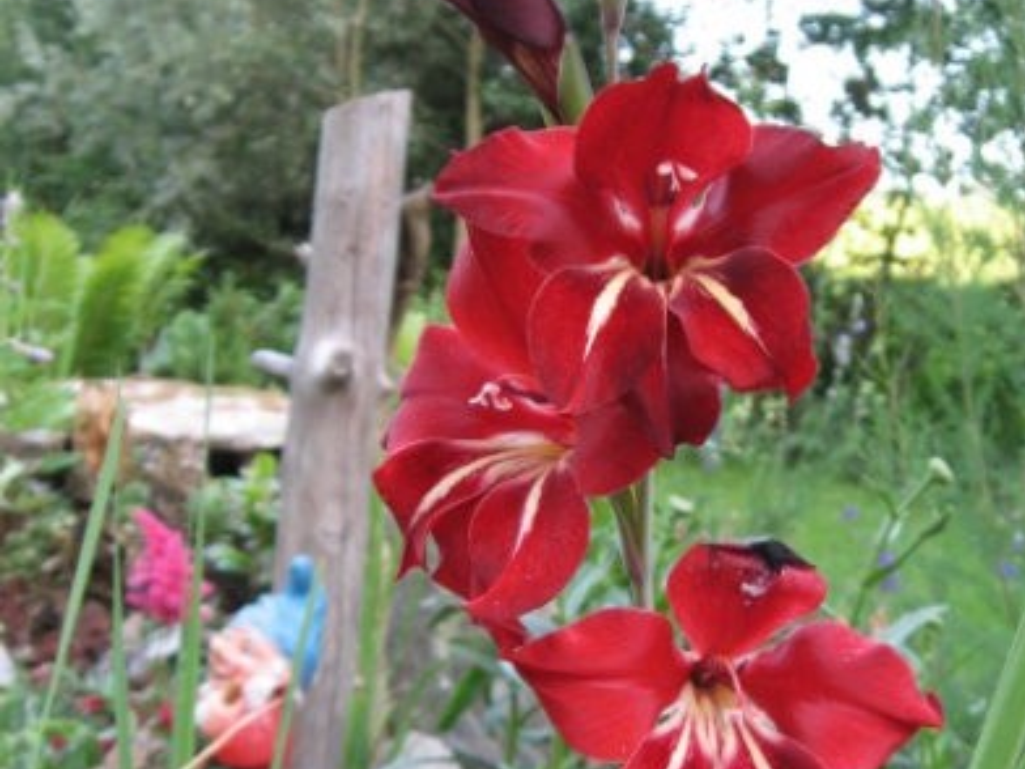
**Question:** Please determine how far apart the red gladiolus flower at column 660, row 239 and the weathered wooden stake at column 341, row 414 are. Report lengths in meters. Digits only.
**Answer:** 1.235

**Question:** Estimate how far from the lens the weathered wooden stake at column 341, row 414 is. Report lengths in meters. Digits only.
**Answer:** 1.820

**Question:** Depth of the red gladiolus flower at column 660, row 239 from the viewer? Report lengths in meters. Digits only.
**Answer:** 0.606

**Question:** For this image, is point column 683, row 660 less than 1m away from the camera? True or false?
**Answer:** true

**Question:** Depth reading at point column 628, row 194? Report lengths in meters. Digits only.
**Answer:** 0.594

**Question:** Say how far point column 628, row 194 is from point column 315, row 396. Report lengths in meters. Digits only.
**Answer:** 1.247

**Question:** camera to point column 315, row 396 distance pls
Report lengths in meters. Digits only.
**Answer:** 1.819

